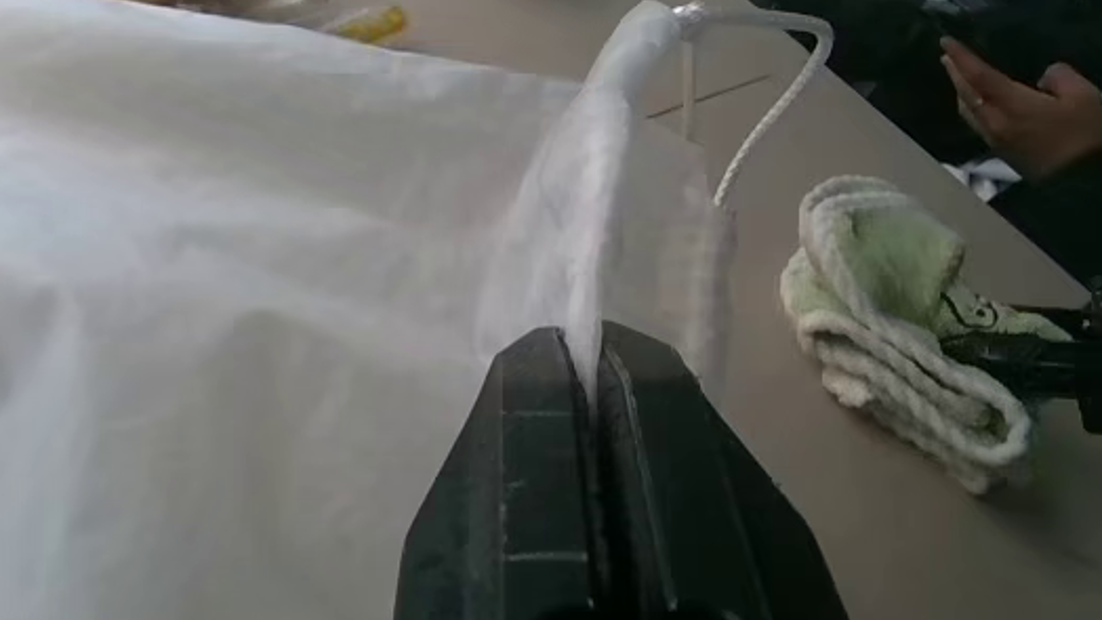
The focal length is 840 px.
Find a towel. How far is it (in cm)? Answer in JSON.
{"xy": [873, 288], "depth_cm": 36.7}
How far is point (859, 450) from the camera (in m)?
0.318
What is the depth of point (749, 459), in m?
0.069
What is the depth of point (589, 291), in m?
0.096
